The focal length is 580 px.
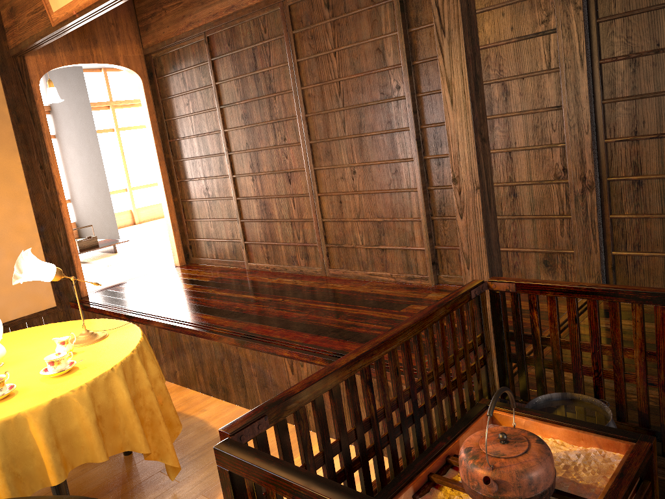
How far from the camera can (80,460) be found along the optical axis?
7.32 feet

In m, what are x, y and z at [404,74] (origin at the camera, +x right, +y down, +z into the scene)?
(0.44, -0.96, 3.49)

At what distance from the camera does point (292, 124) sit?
426cm

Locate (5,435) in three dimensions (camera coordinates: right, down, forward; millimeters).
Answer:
(-1164, 722, 2049)

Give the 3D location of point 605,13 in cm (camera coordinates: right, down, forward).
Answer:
(130, -104, 274)

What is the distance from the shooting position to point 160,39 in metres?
5.08

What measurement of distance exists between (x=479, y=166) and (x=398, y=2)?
5.84 ft

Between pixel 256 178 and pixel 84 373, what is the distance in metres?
2.55

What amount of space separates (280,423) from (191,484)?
1.66 meters

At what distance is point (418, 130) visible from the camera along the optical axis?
3557 mm

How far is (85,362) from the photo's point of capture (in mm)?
2495

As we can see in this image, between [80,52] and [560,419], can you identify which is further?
[80,52]

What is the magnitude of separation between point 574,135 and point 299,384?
85.8 inches

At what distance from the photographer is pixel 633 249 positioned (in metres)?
2.90

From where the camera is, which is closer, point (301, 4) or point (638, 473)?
point (638, 473)

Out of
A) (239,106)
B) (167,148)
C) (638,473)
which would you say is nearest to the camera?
(638,473)

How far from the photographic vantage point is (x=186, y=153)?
533 centimetres

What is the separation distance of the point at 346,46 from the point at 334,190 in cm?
98

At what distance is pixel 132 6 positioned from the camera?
5.22 meters

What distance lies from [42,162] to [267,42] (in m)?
2.09

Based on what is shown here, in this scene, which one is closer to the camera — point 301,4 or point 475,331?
point 475,331

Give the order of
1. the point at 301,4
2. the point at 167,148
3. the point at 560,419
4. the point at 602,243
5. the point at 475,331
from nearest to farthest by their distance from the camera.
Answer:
the point at 560,419 → the point at 475,331 → the point at 602,243 → the point at 301,4 → the point at 167,148

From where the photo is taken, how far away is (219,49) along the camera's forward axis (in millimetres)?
4612
